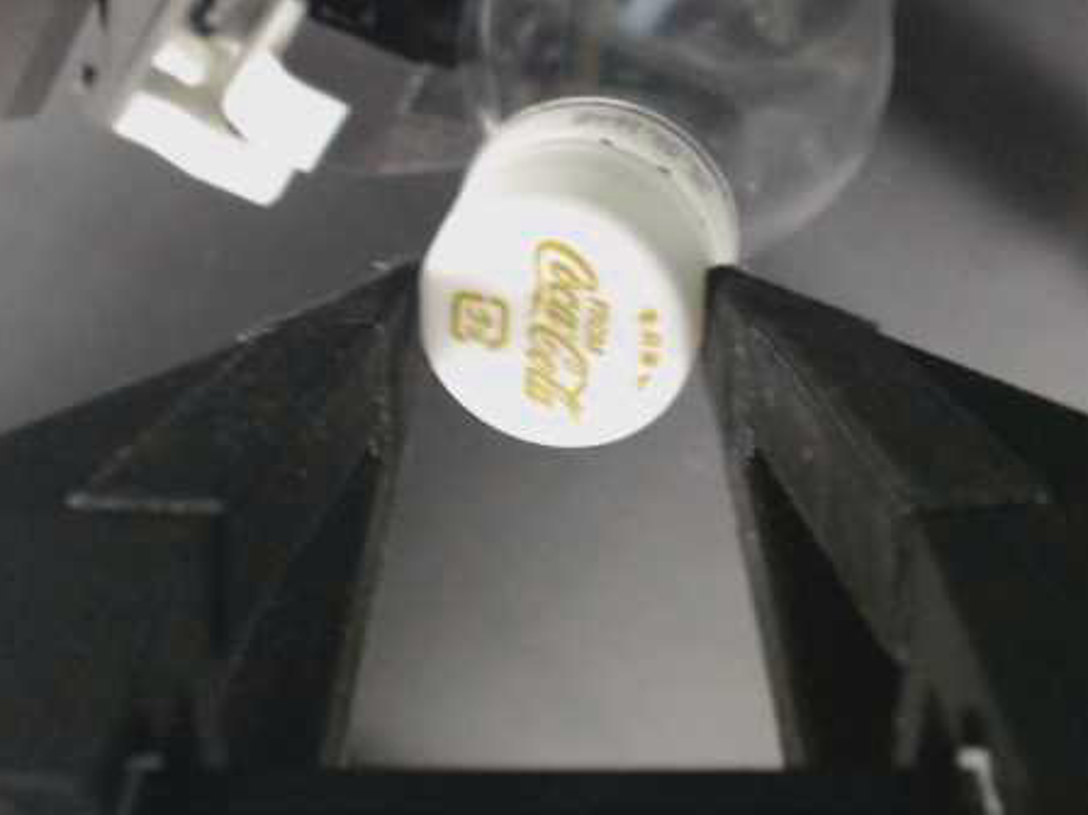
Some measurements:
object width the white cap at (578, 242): 3 cm
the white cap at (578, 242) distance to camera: 16 cm
